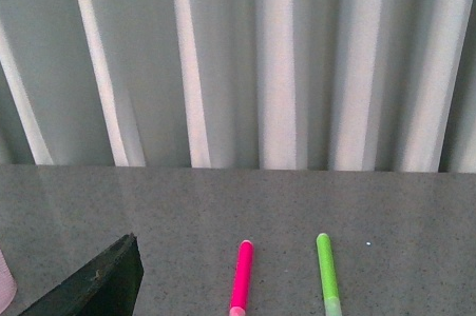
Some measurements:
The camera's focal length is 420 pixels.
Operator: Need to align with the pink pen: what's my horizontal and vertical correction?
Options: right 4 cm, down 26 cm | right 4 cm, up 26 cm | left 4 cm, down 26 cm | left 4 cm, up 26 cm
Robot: left 4 cm, down 26 cm
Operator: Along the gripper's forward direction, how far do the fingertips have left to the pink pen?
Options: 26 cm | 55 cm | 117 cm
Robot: 26 cm
